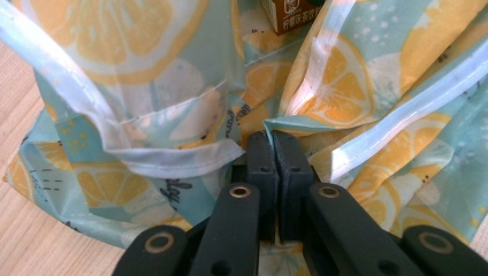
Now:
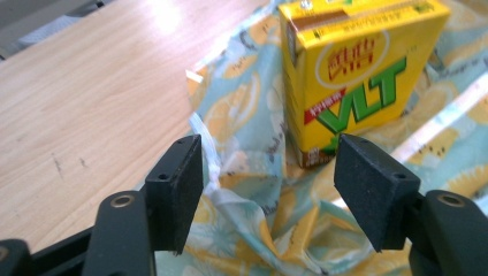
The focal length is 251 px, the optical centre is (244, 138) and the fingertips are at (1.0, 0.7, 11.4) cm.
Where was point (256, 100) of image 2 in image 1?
out of view
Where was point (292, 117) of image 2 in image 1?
out of view
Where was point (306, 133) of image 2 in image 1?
out of view
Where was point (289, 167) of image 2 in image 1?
[260, 36]
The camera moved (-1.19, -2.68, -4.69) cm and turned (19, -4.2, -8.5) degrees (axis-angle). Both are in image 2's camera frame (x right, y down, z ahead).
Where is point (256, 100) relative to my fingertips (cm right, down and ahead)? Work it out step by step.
In image 1: out of view, so can't triangulate
Depth by eye ≈ 14.0 cm
Right of the camera = (x − centre x) × depth ÷ focal length = (256 − 244) × 14.0 ÷ 251 = 0.7 cm
Down from the camera = (y − centre y) × depth ÷ focal length = (100 − 138) × 14.0 ÷ 251 = -2.1 cm
Offset = (right, down, depth) − fingertips = (0.7, -2.1, 14.0) − (1.0, 0.7, 11.4) = (-0.3, -2.8, 2.6) cm
Between the fingers? no
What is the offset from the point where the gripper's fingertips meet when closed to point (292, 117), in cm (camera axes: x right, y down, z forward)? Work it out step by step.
In image 1: out of view, so can't triangulate
Depth by eye ≈ 16.2 cm
Right of the camera = (x − centre x) × depth ÷ focal length = (292 − 244) × 16.2 ÷ 251 = 3.1 cm
Down from the camera = (y − centre y) × depth ÷ focal length = (117 − 138) × 16.2 ÷ 251 = -1.4 cm
Offset = (right, down, depth) − fingertips = (3.1, -1.4, 16.2) − (1.0, 0.7, 11.4) = (2.1, -2.1, 4.8) cm
Between the fingers? no
